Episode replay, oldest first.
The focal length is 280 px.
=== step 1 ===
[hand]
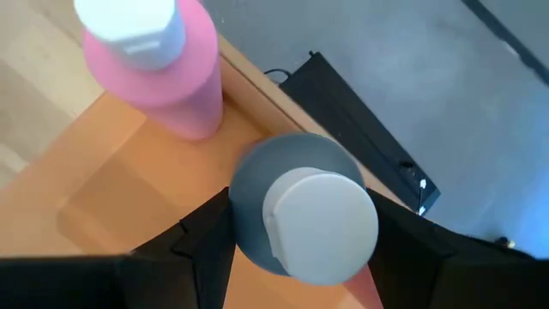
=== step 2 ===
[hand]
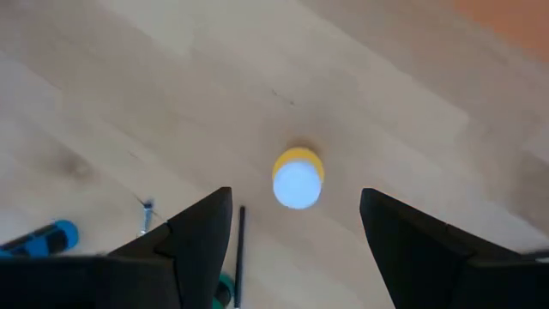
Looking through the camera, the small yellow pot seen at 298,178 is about 6.1 inches away.
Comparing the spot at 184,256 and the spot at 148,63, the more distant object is the spot at 148,63.
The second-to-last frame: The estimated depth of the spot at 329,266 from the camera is 2.7 inches.
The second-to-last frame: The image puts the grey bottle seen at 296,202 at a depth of 2.6 inches.
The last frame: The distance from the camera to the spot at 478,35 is 8.7 inches.
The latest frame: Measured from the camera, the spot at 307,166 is 6.2 inches away.
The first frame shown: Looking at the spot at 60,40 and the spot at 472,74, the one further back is the spot at 472,74.
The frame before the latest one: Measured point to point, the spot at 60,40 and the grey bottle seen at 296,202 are 10.3 inches apart.
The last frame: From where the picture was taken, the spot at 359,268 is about 10.2 inches away.
